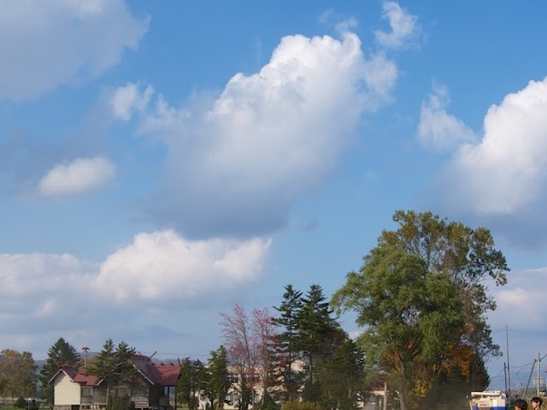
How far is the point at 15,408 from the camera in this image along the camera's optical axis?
75.7m

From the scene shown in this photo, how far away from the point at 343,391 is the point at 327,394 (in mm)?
1515

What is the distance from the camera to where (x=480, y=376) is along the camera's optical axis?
233 feet

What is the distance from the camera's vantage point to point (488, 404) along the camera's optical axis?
161 feet

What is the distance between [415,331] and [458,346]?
6899 mm

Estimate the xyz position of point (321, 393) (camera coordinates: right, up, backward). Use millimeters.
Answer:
(4391, -17287, -69825)

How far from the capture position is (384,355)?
65.5 m

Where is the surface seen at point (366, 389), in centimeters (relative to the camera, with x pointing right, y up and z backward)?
(883, -1754, -7232)

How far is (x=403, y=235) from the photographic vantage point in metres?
70.8

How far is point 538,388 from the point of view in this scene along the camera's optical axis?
65114mm

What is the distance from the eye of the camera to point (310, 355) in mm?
74420

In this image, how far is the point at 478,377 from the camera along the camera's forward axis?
70.9 m

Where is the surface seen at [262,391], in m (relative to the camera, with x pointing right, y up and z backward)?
(-1.08, -18.54, -75.53)

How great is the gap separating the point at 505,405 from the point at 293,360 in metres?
28.6

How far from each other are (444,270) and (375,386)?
15.9 m

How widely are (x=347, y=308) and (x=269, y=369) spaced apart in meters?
12.0

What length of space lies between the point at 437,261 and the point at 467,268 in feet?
8.93

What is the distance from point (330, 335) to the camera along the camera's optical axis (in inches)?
2940
